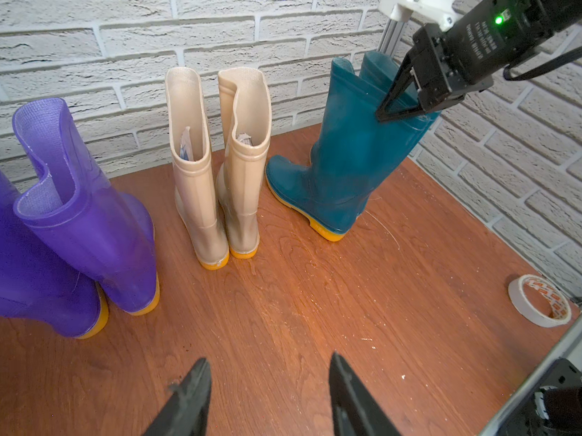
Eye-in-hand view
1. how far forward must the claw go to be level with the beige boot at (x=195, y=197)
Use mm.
The fingertips would draw even with the beige boot at (x=195, y=197) after a forward move of 197 mm.
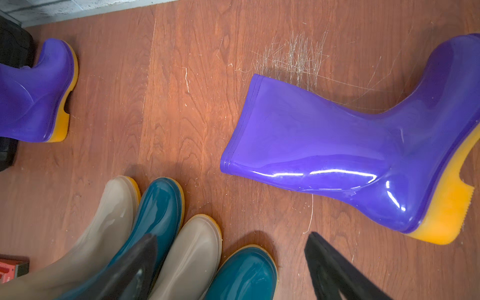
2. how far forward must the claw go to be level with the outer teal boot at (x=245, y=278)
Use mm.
The fingertips would draw even with the outer teal boot at (x=245, y=278) after a forward move of 75 mm.
